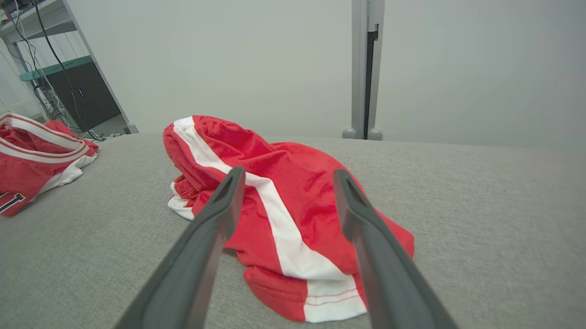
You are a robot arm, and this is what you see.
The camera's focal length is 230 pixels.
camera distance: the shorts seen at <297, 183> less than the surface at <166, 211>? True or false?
True.
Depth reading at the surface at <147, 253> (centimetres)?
The surface at <147, 253> sits about 21 centimetres away.
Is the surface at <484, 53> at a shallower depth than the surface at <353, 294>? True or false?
False.
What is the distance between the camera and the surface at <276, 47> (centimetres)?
It's about 59 centimetres away.
